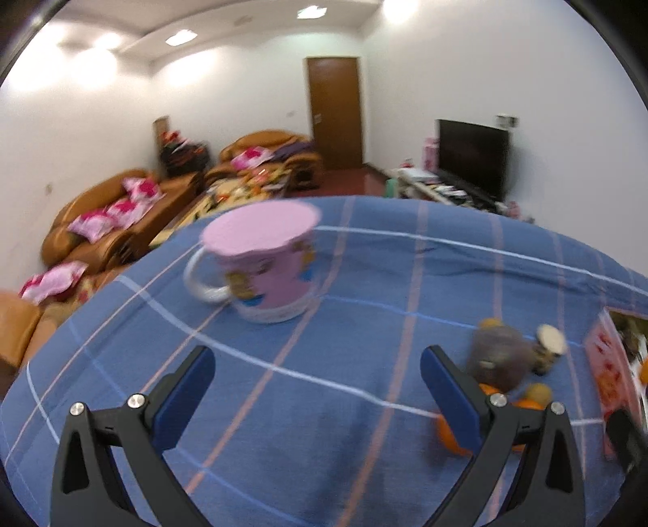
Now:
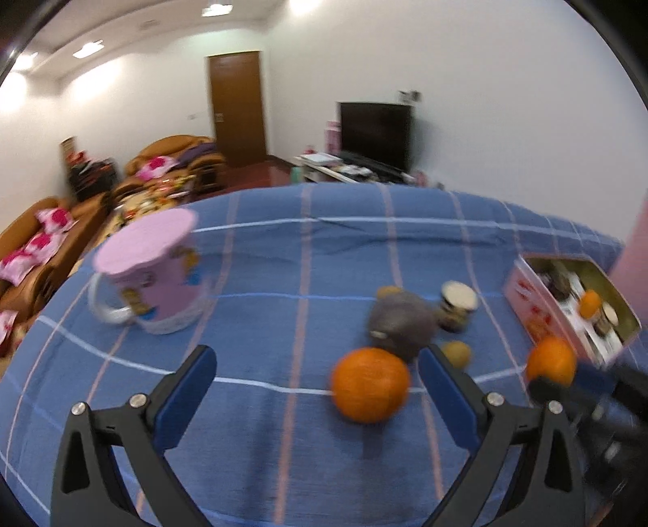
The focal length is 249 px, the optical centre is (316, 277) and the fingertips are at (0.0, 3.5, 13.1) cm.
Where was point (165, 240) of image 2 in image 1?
[289, 232]
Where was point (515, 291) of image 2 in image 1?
[594, 344]
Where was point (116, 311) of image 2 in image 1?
[212, 290]
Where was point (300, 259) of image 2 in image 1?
[411, 276]
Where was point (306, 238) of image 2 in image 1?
[419, 255]
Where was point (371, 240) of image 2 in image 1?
[479, 269]
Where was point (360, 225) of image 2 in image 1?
[470, 252]
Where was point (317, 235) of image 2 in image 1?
[428, 255]
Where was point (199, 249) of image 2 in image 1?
[313, 246]
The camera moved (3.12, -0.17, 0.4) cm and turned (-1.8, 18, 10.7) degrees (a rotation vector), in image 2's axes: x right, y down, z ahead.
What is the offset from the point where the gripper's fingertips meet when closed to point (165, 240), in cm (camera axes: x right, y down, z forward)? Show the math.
Same point in image 1: (289, 232)
Lens distortion: too large to triangulate
Depth by eye ~ 16.2 cm
Right of the camera ~ -11.5 cm
Down from the camera ~ -2.8 cm
Offset = (right, down, depth) - fingertips = (-11.5, -2.8, 16.2) - (0.0, 3.5, 13.1) = (-11.5, -6.3, 3.1) cm
Between the fingers? no
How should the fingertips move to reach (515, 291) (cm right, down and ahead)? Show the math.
Same point in image 1: (594, 344)
Lens distortion: too large to triangulate
Depth by eye ~ 19.9 cm
Right of the camera ~ 20.9 cm
Down from the camera ~ 1.5 cm
Offset = (right, down, depth) - fingertips = (20.9, 1.5, 19.9) - (0.0, 3.5, 13.1) = (20.9, -2.0, 6.8) cm
Between the fingers? no
